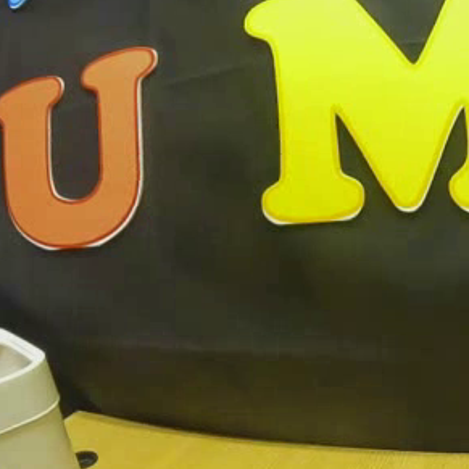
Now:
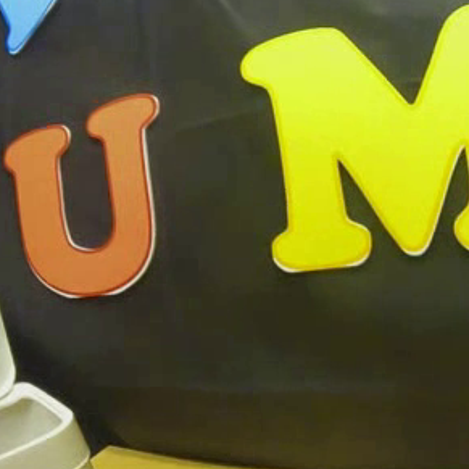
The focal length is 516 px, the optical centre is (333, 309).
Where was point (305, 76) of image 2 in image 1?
[308, 31]
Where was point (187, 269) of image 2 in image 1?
[172, 223]
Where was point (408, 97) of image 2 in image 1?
[410, 57]
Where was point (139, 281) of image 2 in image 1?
[121, 233]
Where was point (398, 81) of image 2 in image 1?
[402, 41]
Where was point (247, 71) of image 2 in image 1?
[250, 25]
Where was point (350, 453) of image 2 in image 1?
[327, 422]
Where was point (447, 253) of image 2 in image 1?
[440, 212]
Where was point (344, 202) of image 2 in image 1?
[339, 155]
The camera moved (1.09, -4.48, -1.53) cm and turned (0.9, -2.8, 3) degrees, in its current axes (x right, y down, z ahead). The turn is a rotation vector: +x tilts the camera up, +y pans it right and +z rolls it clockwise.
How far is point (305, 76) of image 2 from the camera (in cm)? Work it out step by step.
Same point in image 1: (308, 31)
Lens distortion: too large to triangulate
Estimated depth ≈ 51.8 cm
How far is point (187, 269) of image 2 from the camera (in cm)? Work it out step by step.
Same point in image 1: (172, 223)
Lens distortion: too large to triangulate
Estimated depth ≈ 63.6 cm
